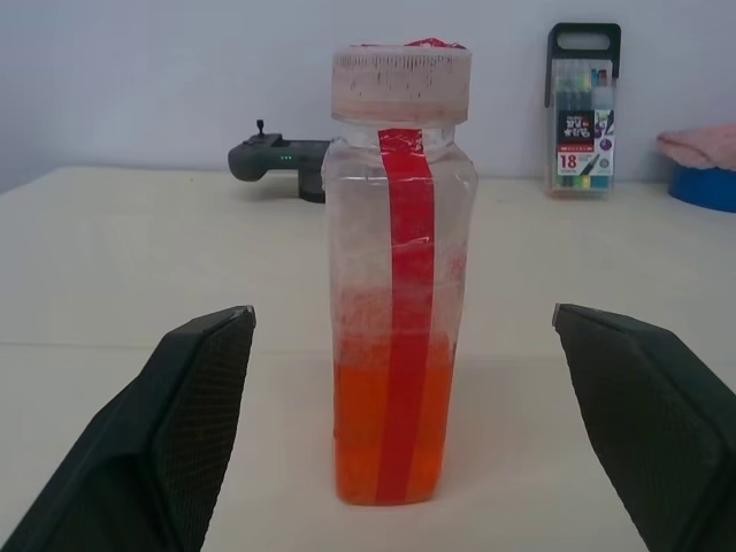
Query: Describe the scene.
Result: A clear container with a whitish lid and a red strip down its front stands on a pale surface, partly filled with orange liquid. Dark gripper fingers show on both sides. Behind it are a dark device, a pack of coloured pens and a pink cloth on something blue.
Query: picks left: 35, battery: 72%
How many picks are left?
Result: There are 35 picks left.
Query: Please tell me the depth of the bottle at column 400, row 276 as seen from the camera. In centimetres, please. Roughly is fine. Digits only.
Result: 13
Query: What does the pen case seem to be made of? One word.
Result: Plastic
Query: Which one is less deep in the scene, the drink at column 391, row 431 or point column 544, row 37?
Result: drink at column 391, row 431
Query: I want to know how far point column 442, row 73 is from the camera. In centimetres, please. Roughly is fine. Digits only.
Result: 12
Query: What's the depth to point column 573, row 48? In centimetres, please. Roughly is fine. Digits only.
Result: 53
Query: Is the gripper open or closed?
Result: It's open.
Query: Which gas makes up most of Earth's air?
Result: Nitrogen
